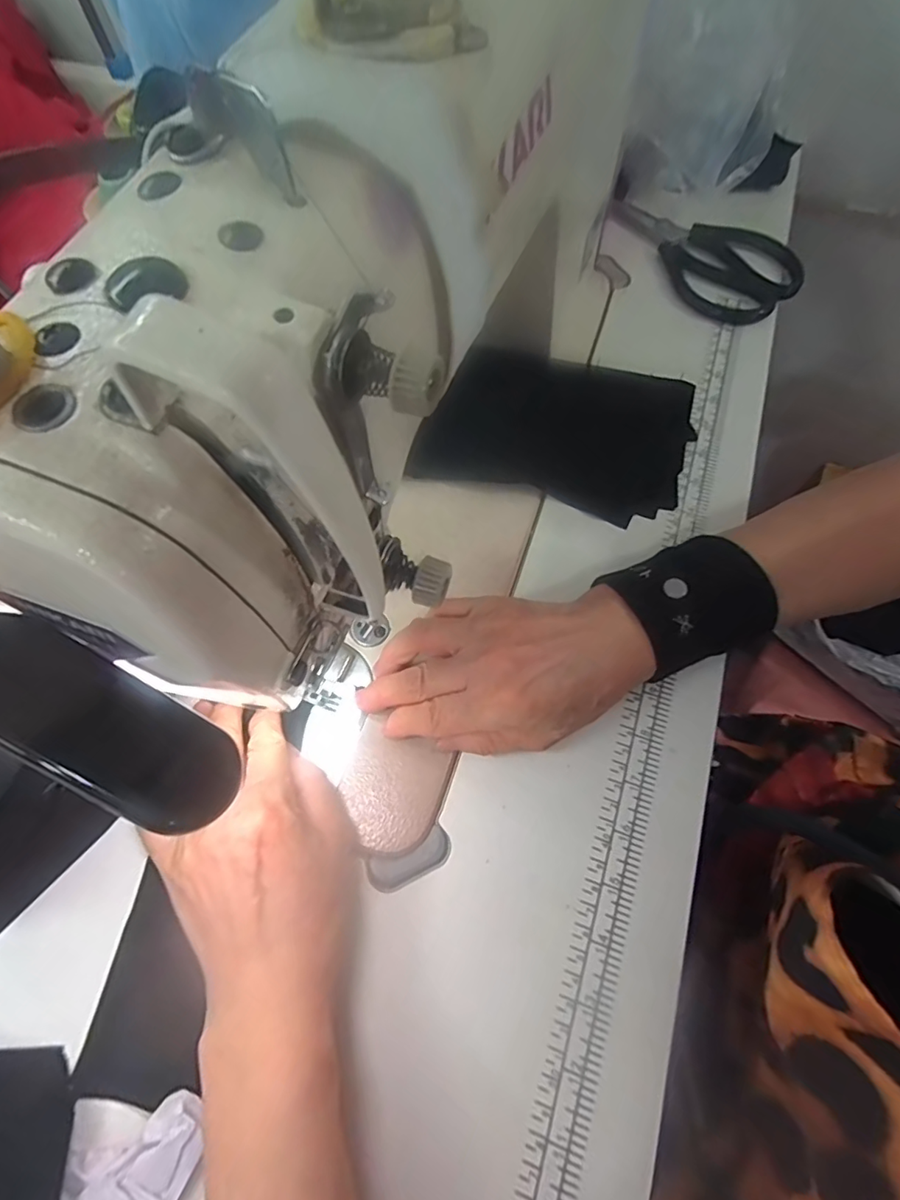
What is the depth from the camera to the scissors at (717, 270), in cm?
45.2
